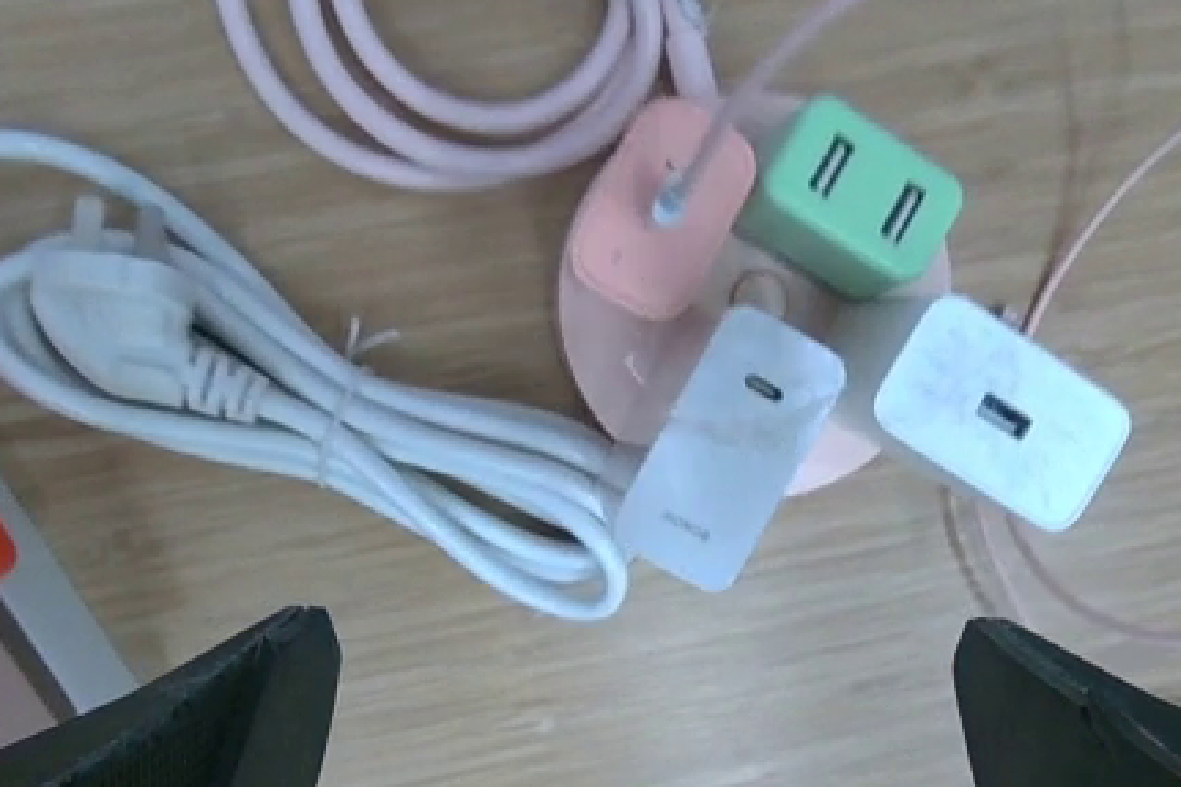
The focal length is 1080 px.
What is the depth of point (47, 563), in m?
0.28
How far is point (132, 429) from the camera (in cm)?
25.1
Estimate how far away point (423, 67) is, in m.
0.28
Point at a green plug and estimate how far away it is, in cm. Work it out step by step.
Pixel: (850, 207)
Edge pixels: (763, 151), (935, 254)
Size in the image = √((935 - 763)² + (254 - 151)²) = 200 px
Physical size ≈ 4.2 cm
Depth = focal length × physical size / size in the image = 1080 × 4.2 / 200 = 22.7 cm
